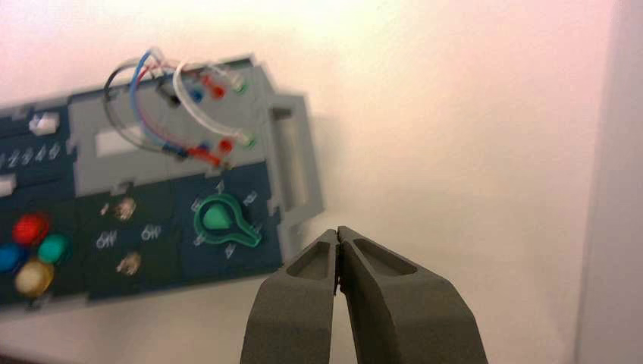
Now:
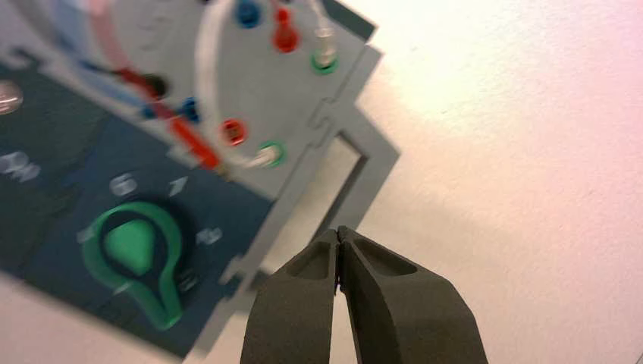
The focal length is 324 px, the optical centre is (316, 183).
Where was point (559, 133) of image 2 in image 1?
out of view
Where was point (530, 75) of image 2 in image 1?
out of view
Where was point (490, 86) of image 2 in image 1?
out of view
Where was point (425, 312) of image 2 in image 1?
on the gripper
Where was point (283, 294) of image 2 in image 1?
on the gripper
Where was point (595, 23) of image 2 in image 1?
out of view
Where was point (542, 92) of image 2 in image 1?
out of view
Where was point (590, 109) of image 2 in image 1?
out of view
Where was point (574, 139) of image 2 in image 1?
out of view
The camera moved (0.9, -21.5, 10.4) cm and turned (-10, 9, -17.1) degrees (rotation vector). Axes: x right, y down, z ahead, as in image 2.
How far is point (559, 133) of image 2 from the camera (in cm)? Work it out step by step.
Same point in image 1: out of view, so can't triangulate
Depth ≈ 25.2 cm
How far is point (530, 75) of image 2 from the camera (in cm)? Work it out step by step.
Same point in image 1: out of view, so can't triangulate
Depth ≈ 24.7 cm
